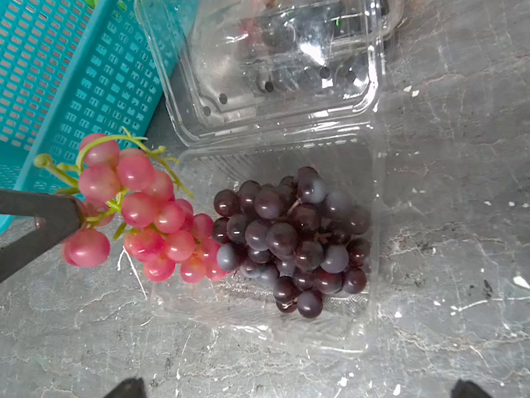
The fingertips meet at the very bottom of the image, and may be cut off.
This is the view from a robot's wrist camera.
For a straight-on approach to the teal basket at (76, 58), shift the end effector 194 mm to the left and 79 mm up.
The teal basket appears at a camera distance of 269 mm.
